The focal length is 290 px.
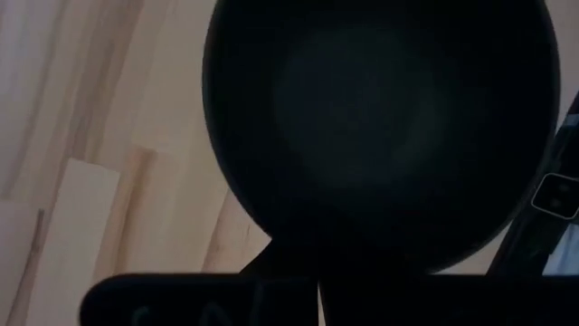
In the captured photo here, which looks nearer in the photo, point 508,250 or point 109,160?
point 109,160

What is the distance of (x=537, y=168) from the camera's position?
4.92 inches

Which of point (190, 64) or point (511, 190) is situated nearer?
point (511, 190)

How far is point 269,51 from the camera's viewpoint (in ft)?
0.469

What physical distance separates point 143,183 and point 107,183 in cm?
3.0

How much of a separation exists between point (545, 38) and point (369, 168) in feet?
0.308

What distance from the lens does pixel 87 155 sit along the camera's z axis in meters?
0.247

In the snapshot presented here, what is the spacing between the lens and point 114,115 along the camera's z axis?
245mm

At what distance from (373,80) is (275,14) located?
0.062 meters

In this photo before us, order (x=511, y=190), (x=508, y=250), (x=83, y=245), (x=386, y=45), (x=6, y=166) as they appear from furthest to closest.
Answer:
(x=508, y=250), (x=83, y=245), (x=6, y=166), (x=386, y=45), (x=511, y=190)

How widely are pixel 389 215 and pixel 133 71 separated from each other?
0.227 m

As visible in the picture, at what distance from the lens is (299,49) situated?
0.492 ft

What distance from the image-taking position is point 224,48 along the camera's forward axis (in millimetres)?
122

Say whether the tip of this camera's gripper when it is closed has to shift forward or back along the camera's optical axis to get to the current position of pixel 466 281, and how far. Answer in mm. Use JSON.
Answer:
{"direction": "back", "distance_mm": 75}

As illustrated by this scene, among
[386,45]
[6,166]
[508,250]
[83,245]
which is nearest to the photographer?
[386,45]

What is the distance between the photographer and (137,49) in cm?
23.7

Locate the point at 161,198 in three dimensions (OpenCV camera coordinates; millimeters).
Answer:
(-119, 30, 268)

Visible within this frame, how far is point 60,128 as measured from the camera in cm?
23.8

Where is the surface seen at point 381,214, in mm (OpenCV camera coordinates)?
(47, 25, 152)

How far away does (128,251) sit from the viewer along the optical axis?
0.272 meters

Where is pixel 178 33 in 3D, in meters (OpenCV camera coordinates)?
(-0.093, -0.110, 0.241)

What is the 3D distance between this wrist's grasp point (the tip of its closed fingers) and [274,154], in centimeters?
4.9

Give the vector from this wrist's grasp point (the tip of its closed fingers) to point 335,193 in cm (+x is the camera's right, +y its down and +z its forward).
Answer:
(1.3, -0.4, 4.8)

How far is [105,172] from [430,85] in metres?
0.260

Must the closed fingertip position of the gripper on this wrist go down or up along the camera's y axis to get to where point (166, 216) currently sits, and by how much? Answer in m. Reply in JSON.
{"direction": "down", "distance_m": 0.028}

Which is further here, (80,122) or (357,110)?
(80,122)

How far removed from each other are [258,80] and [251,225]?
0.592 feet
